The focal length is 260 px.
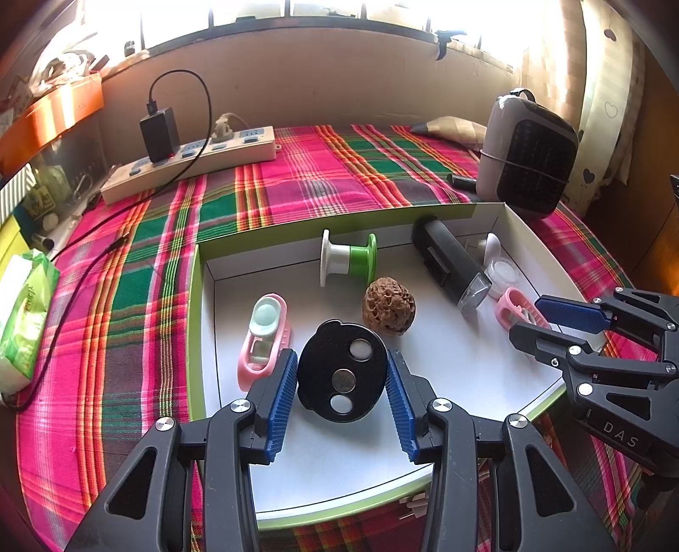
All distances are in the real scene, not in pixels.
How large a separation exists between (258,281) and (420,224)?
0.380 feet

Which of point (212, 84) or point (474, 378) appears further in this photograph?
point (212, 84)

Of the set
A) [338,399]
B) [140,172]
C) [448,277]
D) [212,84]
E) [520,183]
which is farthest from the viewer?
[212,84]

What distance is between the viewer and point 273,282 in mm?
164

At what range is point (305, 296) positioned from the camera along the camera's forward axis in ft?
0.52

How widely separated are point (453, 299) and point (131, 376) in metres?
0.21

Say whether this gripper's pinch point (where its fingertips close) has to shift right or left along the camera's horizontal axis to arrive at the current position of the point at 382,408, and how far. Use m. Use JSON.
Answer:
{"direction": "right", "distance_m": 0.022}

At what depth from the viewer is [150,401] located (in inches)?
4.30

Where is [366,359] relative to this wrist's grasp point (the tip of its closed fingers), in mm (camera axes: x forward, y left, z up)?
(-19, -12, 4)

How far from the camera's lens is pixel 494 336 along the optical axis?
0.15 metres

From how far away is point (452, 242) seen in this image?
158mm

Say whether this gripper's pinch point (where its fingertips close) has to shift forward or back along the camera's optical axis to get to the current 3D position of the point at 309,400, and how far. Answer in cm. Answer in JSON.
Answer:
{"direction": "back", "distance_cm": 2.1}

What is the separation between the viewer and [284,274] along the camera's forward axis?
0.17m

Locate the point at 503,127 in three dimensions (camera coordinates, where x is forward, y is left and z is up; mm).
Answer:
(177, -155, 153)

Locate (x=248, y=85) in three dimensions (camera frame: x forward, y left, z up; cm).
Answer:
(34.4, 16.4, 36.4)

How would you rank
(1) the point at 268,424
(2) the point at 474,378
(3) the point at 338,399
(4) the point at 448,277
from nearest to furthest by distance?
(1) the point at 268,424 → (3) the point at 338,399 → (2) the point at 474,378 → (4) the point at 448,277

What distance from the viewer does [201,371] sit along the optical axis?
0.10 meters

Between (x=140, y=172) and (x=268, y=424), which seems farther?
(x=140, y=172)

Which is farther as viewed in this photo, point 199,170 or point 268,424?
point 199,170

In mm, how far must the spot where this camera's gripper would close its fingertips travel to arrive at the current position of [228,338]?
64

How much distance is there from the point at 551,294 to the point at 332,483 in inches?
7.85

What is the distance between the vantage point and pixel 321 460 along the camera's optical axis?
101 mm

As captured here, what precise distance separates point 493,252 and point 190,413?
0.674 feet

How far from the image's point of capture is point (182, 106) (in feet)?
1.07

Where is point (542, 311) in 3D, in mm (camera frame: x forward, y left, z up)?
(140, -140, -16)

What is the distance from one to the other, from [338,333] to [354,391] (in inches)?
1.08

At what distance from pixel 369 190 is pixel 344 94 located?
0.32 meters
